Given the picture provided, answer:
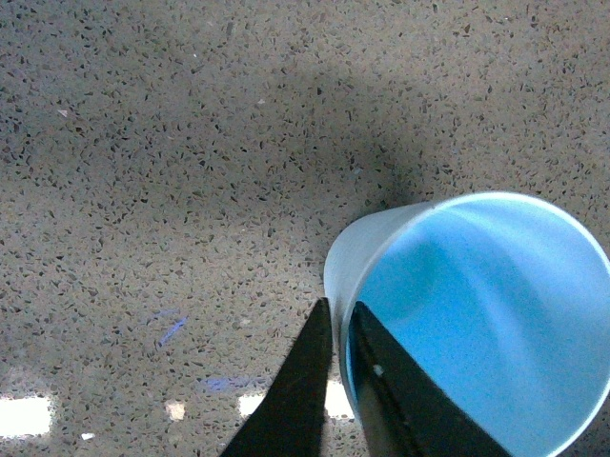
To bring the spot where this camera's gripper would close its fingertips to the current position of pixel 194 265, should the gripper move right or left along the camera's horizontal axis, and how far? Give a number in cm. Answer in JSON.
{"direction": "left", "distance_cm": 5.6}

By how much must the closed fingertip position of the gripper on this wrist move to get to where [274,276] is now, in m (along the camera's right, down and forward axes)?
(-0.022, -0.002, 0.068)

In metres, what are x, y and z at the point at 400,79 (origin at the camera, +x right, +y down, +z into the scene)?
(0.044, -0.070, 0.172)

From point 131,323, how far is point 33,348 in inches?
1.57

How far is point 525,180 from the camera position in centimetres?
18.5

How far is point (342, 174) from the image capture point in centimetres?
17.1

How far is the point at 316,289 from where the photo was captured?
0.566ft

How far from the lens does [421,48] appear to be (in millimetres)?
173

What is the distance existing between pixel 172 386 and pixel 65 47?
148 mm

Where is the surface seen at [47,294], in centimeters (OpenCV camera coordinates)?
(-10.6, 2.5, 15.6)

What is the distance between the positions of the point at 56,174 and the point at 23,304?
0.055 meters

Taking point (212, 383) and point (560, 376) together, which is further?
point (212, 383)

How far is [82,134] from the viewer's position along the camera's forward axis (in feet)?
0.506

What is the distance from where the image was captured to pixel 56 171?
0.504 feet

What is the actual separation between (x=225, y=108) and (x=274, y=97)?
0.070ft

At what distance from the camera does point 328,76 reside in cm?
16.8

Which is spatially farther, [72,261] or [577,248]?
[72,261]

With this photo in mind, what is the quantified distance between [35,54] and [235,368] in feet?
0.504

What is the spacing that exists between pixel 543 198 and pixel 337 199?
0.343 ft

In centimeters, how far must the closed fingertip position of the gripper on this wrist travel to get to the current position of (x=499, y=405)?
6.1

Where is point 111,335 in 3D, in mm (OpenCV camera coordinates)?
(-82, 43, 161)

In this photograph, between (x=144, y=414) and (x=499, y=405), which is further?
(x=144, y=414)

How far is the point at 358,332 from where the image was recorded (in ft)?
0.287

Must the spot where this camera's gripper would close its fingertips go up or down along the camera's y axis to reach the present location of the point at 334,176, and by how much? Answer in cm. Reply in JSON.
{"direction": "up", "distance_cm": 4.7}

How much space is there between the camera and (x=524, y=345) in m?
0.121
